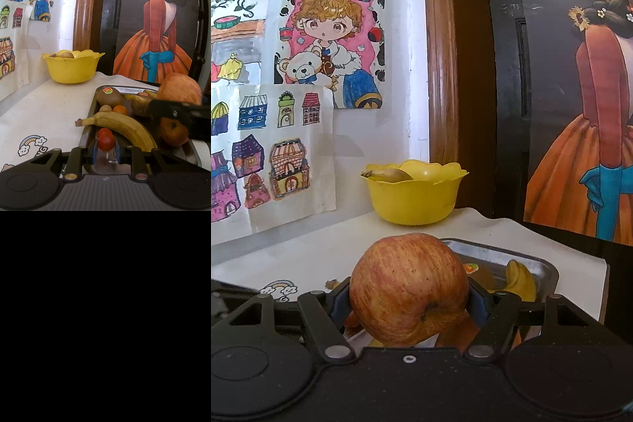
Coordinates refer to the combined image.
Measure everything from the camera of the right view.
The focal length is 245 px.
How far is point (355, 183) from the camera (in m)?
0.523
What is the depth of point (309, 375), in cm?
4.4
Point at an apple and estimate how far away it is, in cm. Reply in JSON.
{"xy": [409, 288], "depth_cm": 9.8}
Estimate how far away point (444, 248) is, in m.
0.116
